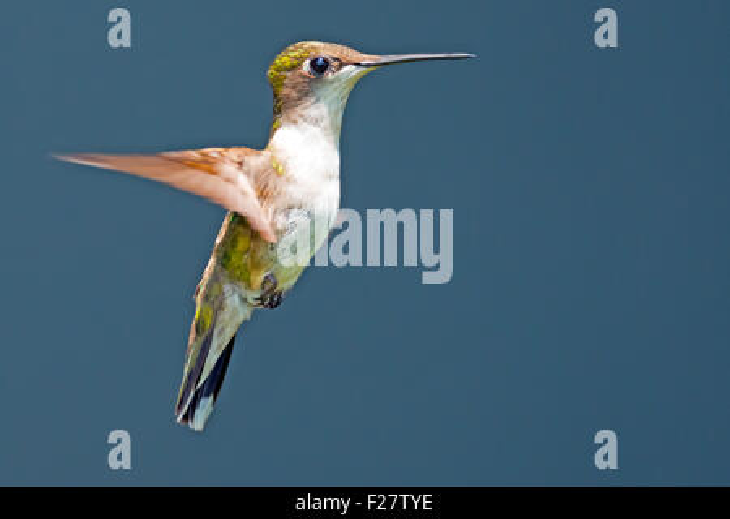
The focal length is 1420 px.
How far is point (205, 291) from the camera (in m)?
0.239
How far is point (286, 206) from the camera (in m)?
0.223
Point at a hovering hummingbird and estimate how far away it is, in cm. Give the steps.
Pixel: (260, 200)
Edges: (176, 414), (334, 44)
Span in pixels = √((334 − 176)² + (414 − 44)²) = 402 px
Actual span ≈ 6.4 cm
Distance from the camera = focal length × actual span ÷ span in pixels = 1420 × 6.4 ÷ 402 = 22.6 cm
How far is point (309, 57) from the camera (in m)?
0.224
